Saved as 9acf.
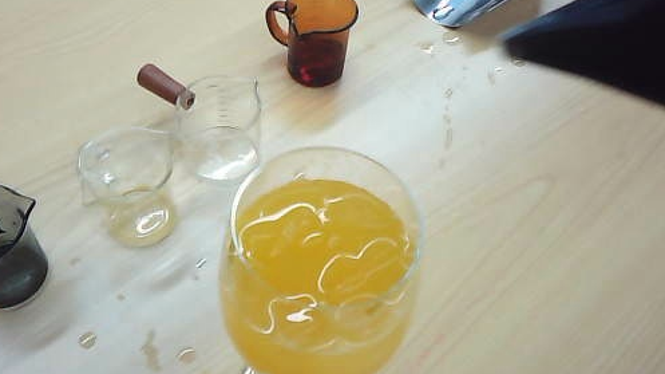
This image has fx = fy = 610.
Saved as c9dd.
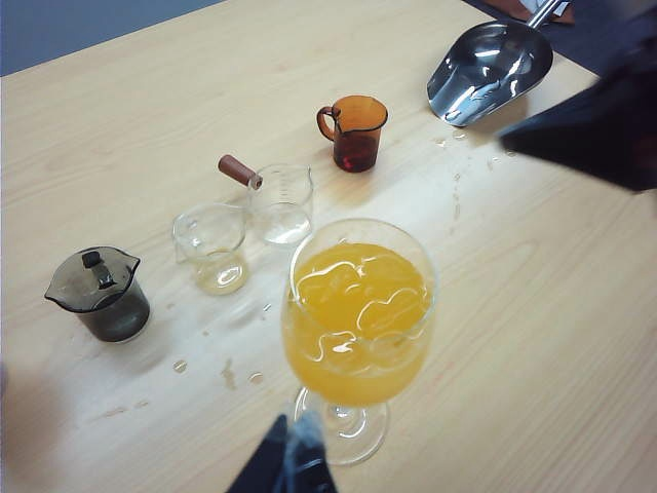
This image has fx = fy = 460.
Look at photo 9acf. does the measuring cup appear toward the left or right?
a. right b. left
b
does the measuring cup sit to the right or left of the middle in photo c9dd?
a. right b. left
b
